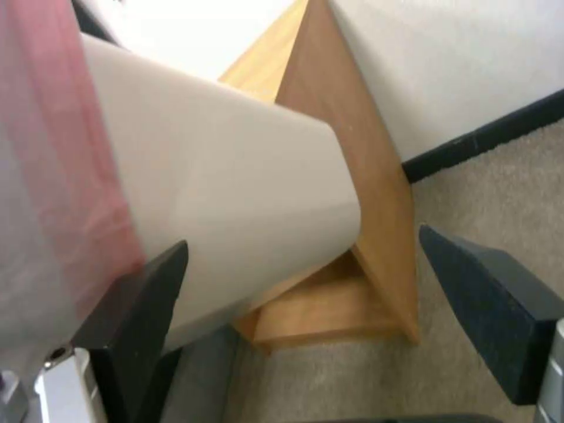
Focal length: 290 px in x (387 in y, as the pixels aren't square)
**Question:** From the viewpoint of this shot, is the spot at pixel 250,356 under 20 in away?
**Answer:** no

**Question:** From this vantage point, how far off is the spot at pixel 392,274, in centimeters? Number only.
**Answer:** 51.5

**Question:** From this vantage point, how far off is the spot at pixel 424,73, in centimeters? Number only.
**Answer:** 58.7

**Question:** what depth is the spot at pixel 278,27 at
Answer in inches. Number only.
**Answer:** 21.2

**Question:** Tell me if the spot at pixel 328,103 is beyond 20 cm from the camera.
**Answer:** yes

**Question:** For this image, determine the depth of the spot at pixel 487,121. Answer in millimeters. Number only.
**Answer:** 615

